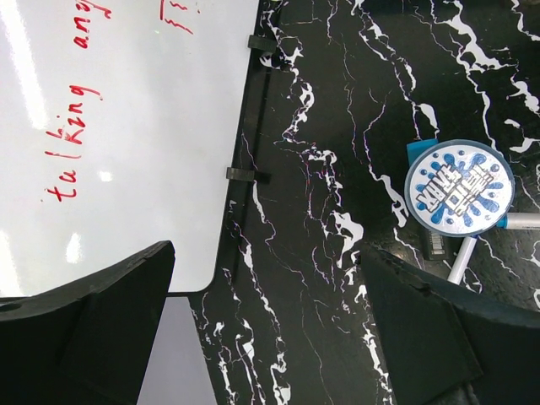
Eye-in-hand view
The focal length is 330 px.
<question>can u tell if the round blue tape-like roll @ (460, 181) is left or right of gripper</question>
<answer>Right for the round blue tape-like roll @ (460, 181).</answer>
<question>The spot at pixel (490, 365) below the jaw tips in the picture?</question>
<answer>Yes.</answer>
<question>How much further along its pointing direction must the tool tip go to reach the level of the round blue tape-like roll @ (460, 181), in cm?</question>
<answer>Roughly 6.9 centimeters ahead of the tips.</answer>
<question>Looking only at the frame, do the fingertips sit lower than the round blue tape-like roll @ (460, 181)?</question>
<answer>Yes.</answer>
